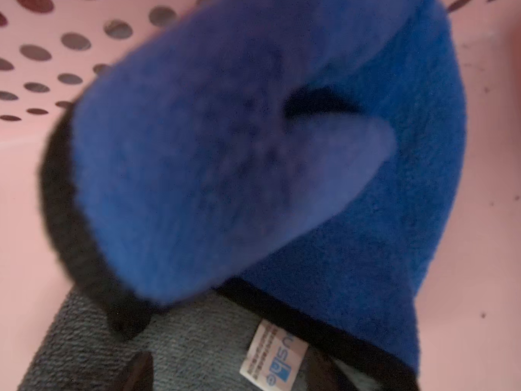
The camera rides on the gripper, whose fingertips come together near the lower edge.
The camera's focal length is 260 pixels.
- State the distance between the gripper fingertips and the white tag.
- Around 0.023 m to the white tag.
